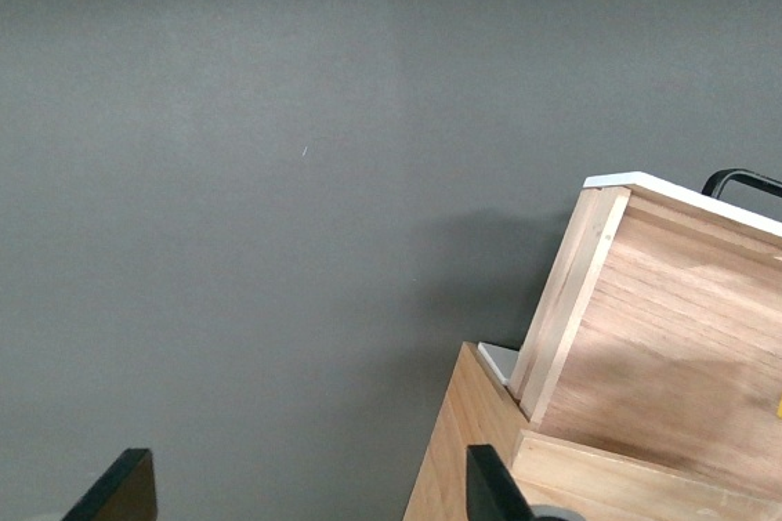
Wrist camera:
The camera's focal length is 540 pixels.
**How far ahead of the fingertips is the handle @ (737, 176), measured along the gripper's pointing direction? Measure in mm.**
239 millimeters

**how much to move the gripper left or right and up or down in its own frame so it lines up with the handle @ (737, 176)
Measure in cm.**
right 29.8 centimeters, up 11.8 centimeters

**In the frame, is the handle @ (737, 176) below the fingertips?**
no

